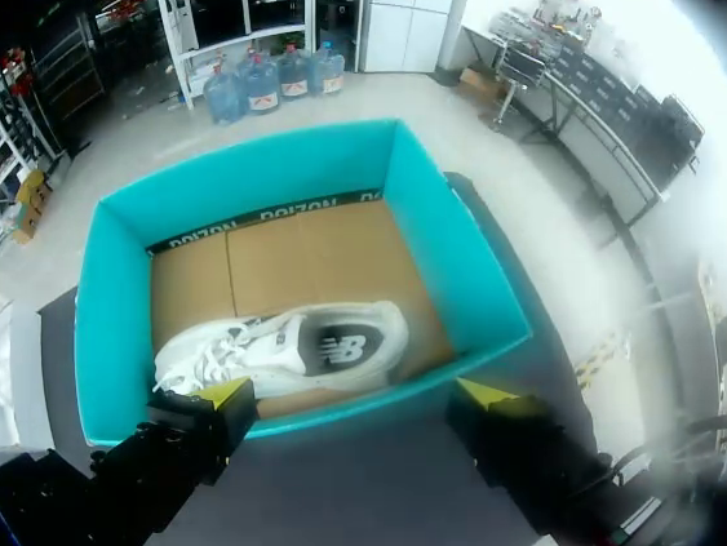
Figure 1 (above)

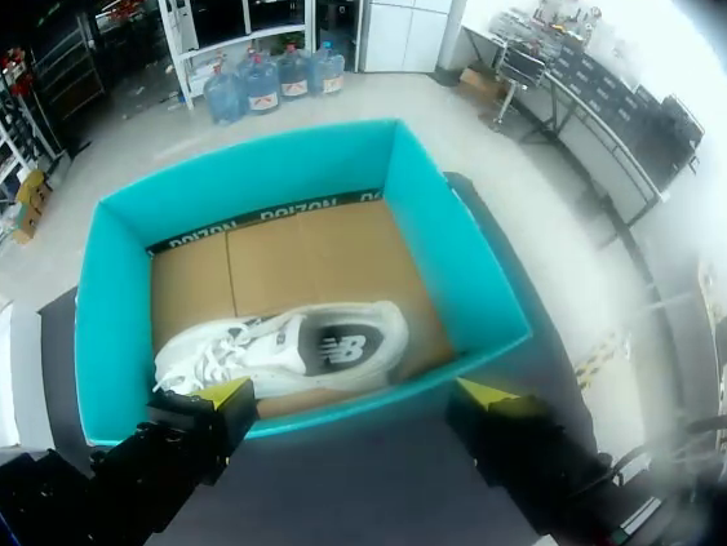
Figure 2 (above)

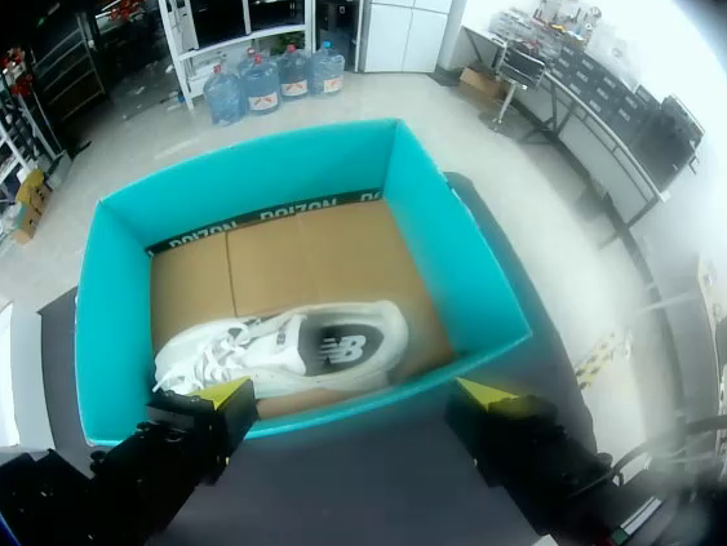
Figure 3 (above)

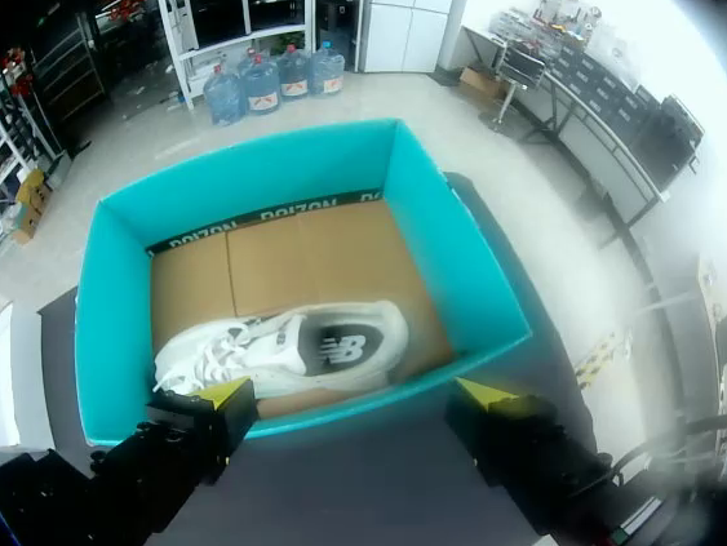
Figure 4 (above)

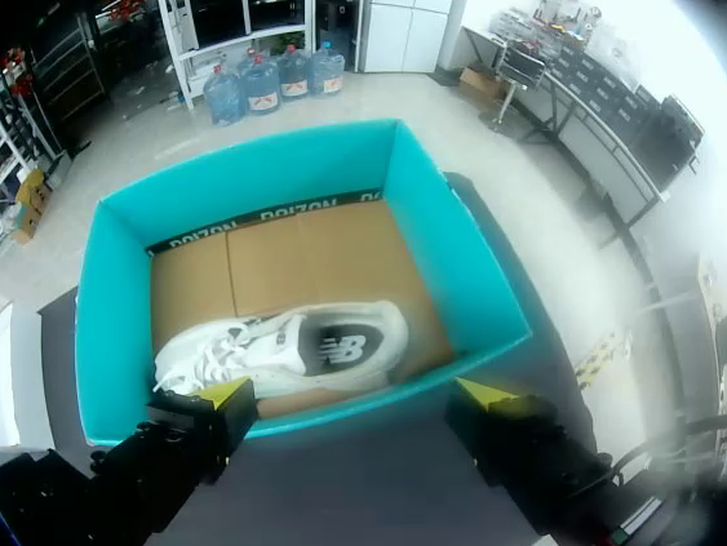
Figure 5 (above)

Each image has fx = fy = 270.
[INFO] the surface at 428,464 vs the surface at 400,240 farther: The surface at 400,240.
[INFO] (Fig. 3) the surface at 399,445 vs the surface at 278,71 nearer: The surface at 399,445.
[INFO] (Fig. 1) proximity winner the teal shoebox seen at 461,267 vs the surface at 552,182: The teal shoebox seen at 461,267.
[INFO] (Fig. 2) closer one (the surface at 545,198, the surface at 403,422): The surface at 403,422.
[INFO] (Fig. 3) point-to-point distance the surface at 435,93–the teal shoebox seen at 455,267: 257.7 cm.
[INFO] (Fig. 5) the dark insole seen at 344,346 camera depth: 27.4 cm.
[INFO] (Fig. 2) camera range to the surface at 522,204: 157.8 cm.
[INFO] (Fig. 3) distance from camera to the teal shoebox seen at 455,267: 28.7 cm.
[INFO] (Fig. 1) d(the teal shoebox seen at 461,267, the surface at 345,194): 20.8 cm.
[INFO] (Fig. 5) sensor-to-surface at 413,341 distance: 32.9 cm.
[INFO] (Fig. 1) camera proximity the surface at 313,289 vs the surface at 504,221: The surface at 313,289.
